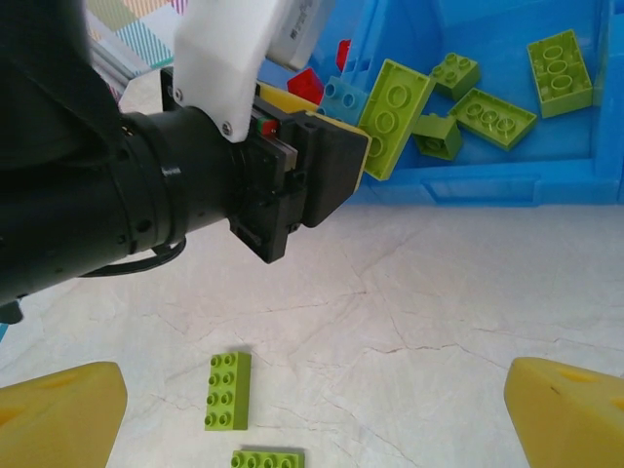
Would you say point x=181, y=372 is behind point x=542, y=143, depth-wise, from the camera's view?

yes

Which has the lower depth value, point x=134, y=150 or point x=338, y=114?

point x=134, y=150

I want to know how far point x=357, y=69 is from the camera. Report lengths in cm.

27.0 cm

What depth does the camera see point x=441, y=238 at? Report lengths in cm.

30.6 cm

At what distance from the camera does point x=480, y=345 appear? Report lengths in cm.

26.0 cm

how far apart point x=181, y=372 and point x=357, y=69
Report lengths in cm.

32.7 cm

